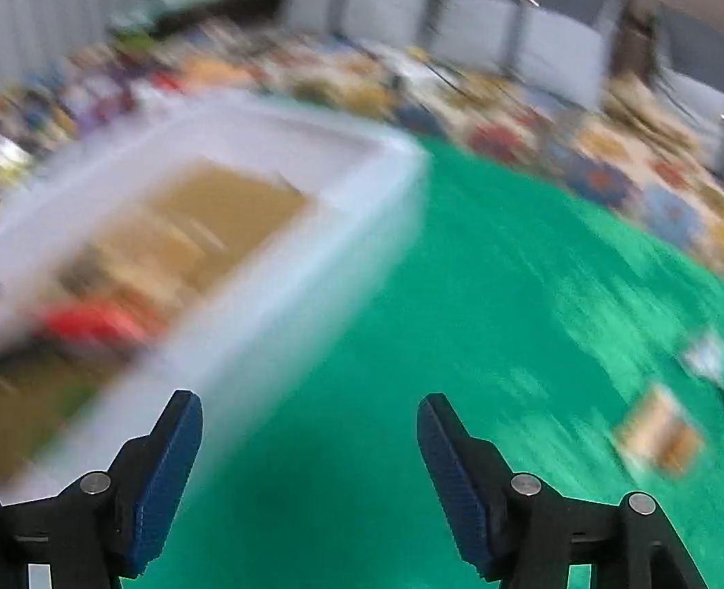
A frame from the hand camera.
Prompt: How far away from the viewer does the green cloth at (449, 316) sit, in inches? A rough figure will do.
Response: 14 inches

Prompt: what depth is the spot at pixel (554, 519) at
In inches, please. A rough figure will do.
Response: 3 inches

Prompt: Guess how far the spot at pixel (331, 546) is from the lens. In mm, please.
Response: 230 millimetres

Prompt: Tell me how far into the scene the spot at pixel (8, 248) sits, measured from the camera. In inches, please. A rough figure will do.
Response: 12 inches

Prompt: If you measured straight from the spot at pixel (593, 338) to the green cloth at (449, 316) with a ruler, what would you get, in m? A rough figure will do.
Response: 0.15 metres

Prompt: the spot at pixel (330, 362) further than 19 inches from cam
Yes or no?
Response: No

